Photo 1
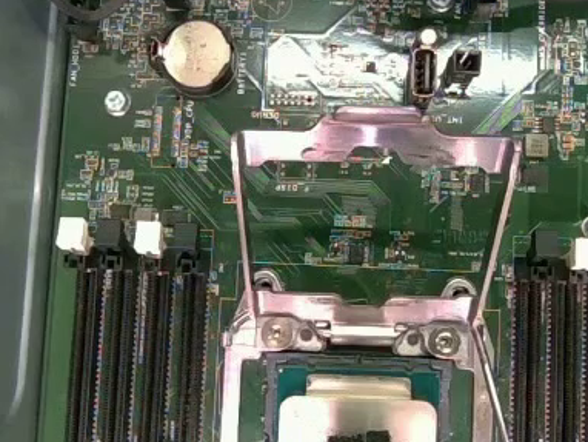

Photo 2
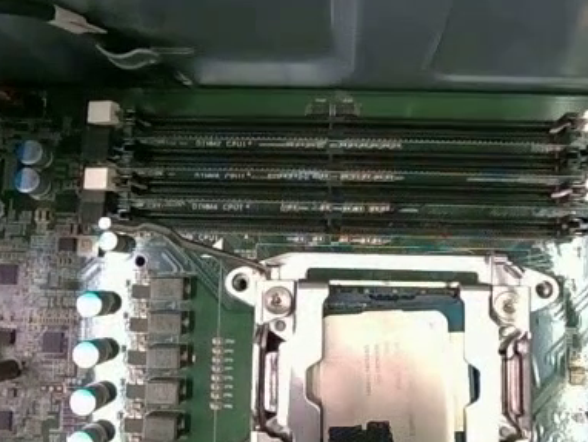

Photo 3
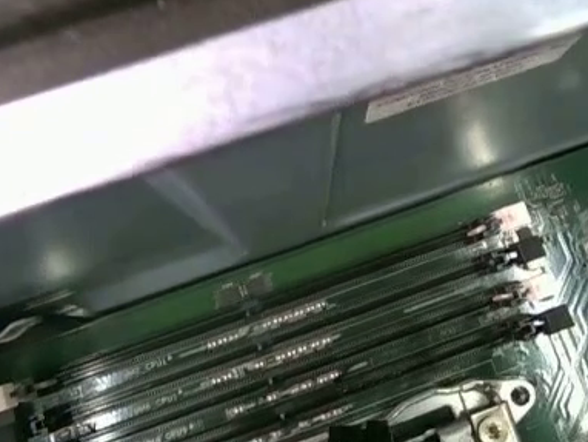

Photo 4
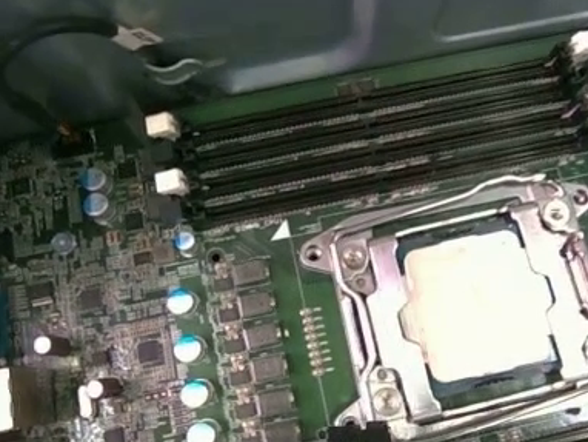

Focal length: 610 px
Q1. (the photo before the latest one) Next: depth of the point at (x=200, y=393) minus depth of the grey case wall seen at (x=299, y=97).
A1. 14.2 centimetres.

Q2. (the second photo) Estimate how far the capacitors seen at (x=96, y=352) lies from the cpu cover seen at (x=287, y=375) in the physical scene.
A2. 5.8 centimetres.

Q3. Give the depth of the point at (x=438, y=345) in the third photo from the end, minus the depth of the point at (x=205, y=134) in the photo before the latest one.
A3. 14.2 centimetres.

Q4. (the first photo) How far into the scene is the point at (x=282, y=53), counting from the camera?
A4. 18.2 centimetres.

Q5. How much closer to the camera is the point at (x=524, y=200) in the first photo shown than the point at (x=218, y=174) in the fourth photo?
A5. 3.9 centimetres.

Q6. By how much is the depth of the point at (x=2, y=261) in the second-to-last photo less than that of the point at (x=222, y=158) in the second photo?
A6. 8.7 centimetres.

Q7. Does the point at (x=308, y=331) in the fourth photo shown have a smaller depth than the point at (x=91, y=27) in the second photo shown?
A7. No.

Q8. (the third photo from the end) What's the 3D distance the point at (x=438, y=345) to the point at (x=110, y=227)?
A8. 10.5 centimetres.

